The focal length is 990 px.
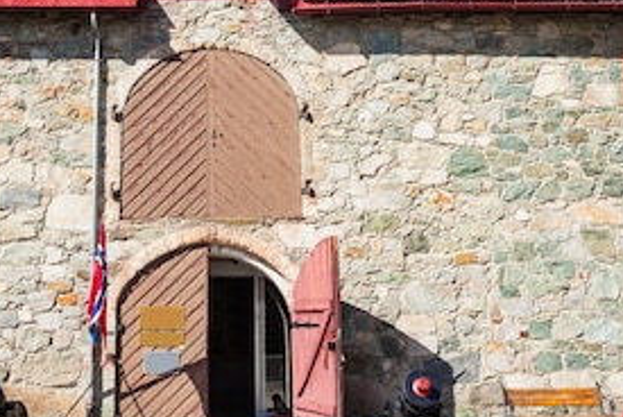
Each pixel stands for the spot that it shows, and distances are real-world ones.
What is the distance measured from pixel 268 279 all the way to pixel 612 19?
5.02 meters

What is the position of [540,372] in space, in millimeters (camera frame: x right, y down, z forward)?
(2426, 1737, 11115)

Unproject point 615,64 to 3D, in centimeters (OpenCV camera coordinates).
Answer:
(347, -167, 1167)

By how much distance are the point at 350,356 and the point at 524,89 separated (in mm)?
3627

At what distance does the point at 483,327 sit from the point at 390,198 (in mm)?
1703

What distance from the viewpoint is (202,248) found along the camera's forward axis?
11069 mm

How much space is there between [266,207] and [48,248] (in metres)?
2.47

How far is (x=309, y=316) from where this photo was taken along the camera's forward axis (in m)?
10.7

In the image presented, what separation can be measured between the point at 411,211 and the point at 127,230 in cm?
317

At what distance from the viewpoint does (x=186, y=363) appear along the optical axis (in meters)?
10.9

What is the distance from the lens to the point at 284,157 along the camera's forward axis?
36.8 feet

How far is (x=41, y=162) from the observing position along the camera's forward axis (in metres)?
11.0

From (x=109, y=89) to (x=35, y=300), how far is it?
2.52 metres

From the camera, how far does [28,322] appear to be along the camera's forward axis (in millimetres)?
10728

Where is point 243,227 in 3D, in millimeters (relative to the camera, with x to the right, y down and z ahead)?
(-766, 211, 11101)

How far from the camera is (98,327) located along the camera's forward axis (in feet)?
35.1

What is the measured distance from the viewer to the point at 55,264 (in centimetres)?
1083

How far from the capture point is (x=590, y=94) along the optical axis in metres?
11.6
